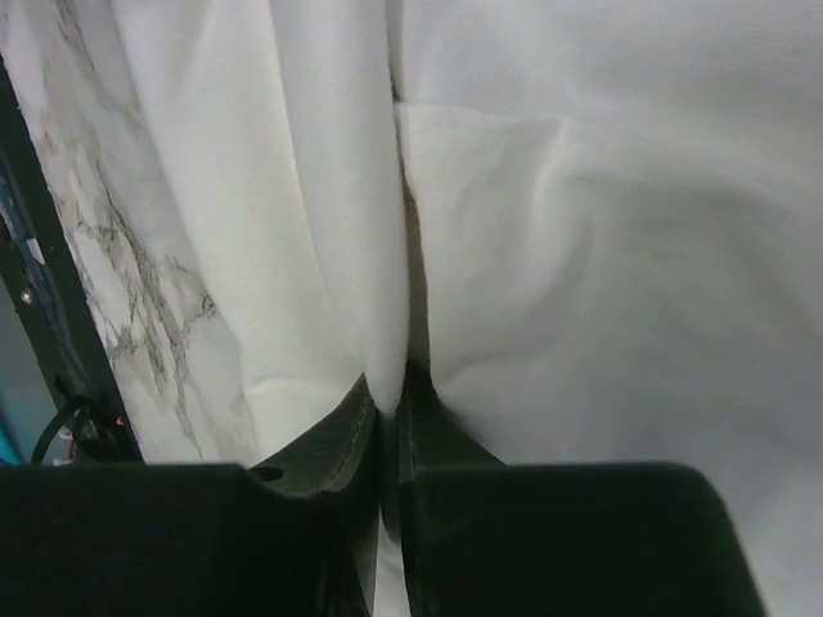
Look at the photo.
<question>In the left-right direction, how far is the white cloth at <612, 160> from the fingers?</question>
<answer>Right: 1.6 inches.</answer>
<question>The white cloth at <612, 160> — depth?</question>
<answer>3.5 inches.</answer>
